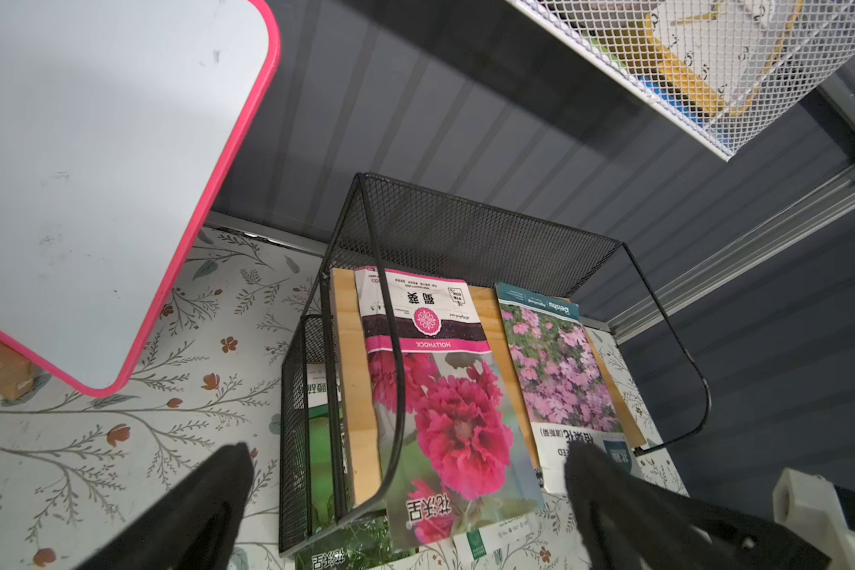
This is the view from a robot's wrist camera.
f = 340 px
Determine how far the end effector tips are from the red-flower bag at (x=447, y=416). Give it in cm.
14.1
